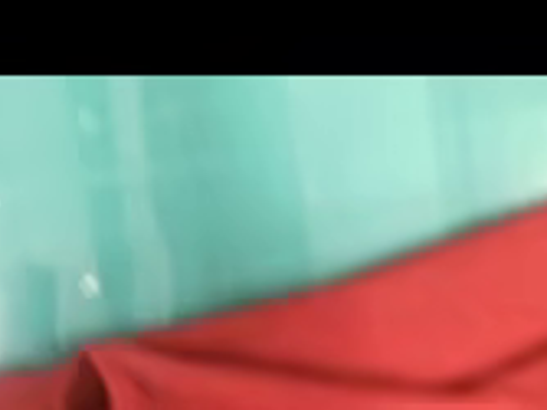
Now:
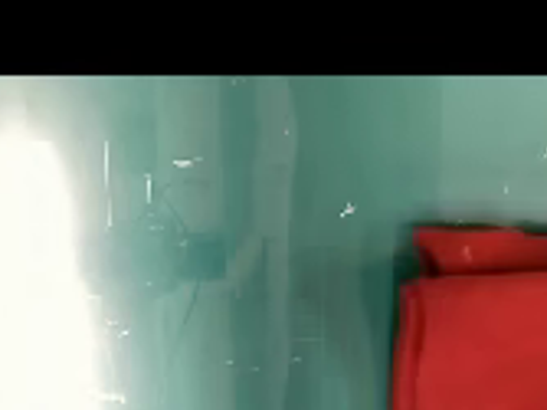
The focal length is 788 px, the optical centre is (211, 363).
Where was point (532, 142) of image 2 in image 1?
[278, 165]
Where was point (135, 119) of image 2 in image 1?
out of view
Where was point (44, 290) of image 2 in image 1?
out of view
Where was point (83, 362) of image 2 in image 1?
out of view
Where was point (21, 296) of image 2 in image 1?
out of view
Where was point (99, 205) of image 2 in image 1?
out of view
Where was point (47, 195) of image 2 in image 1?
out of view
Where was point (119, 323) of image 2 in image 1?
out of view
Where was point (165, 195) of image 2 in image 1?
out of view
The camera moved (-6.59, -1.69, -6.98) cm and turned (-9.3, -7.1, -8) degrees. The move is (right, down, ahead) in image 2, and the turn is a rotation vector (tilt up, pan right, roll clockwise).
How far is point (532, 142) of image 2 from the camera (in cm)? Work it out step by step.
In image 1: (278, 165)
Lens distortion: small
With the camera's turn undone = (278, 165) rotated by (9.3, 7.1, 8) degrees = (423, 36)
Shift in x = 423 - 532 = -109 px
Pixels from centre = 423 - 211 = 212 px
Depth = (focal length × move right - pixels from centre × move ahead) / shift = (788 × (-6.59) - 212 × (-6.98)) / (-109) = (-5192.92 - (-1479.76)) / (-109) = -3713.16 / (-109) = 34.1 cm
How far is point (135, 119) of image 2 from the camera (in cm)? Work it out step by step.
In image 1: out of view, so can't triangulate
Depth by eye ≈ 33.3 cm
